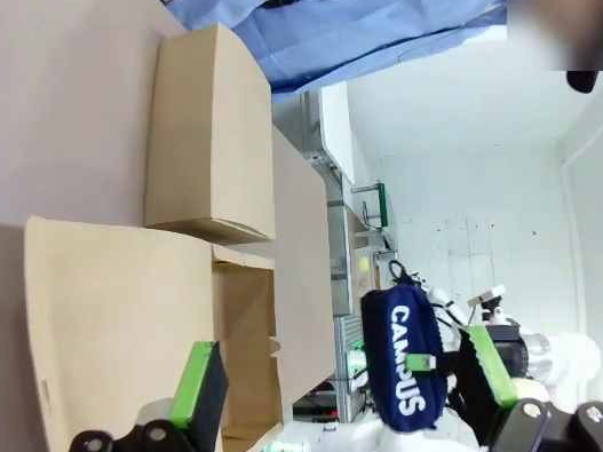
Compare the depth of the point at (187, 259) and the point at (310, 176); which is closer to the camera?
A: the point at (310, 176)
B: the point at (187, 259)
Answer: B: the point at (187, 259)
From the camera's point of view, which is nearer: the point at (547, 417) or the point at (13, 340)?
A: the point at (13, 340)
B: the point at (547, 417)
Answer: B: the point at (547, 417)
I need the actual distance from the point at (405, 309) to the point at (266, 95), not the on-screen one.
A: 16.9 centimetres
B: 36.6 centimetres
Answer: B: 36.6 centimetres
